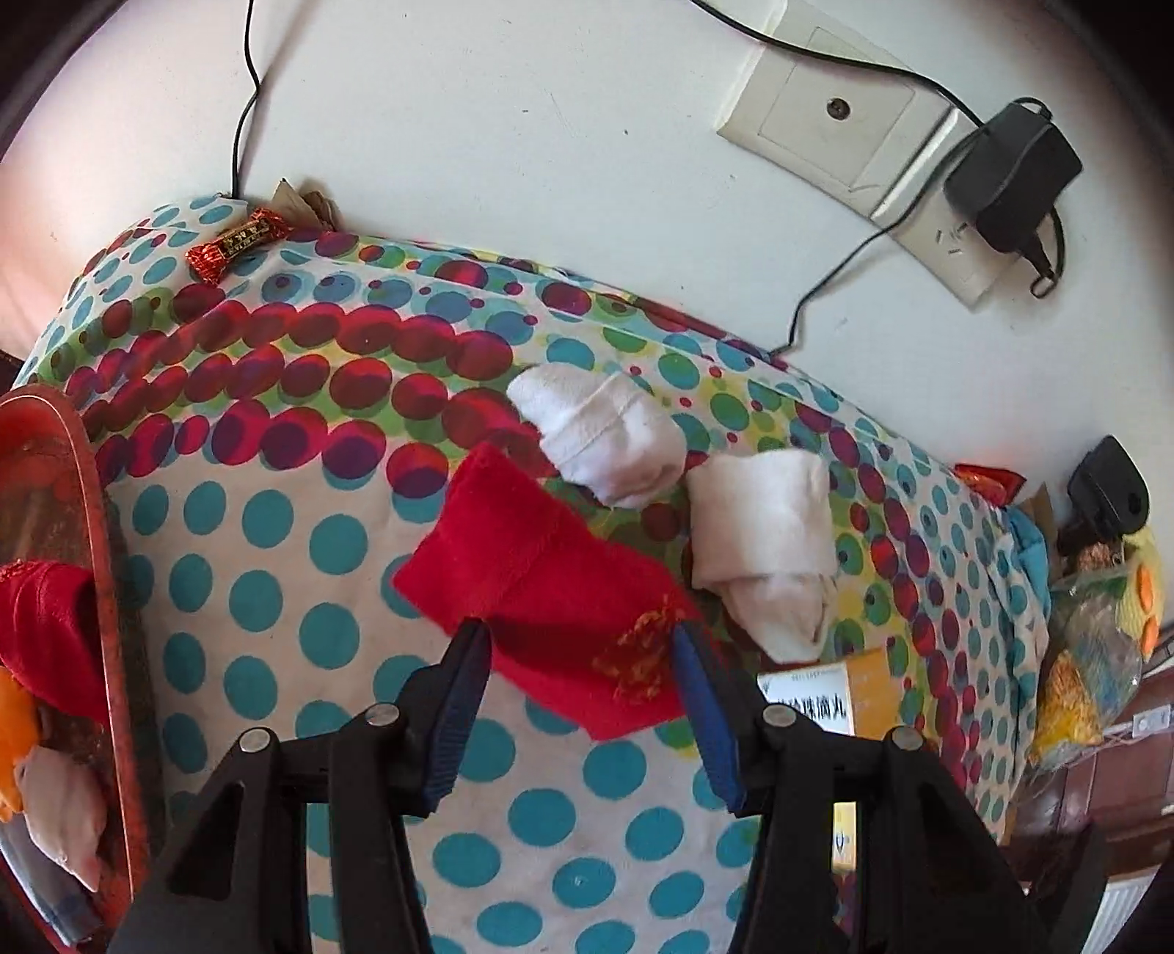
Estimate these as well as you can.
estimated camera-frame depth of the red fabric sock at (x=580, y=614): 0.114 meters.
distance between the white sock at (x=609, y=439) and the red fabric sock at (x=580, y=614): 0.071 meters.
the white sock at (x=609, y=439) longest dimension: 0.067 meters.
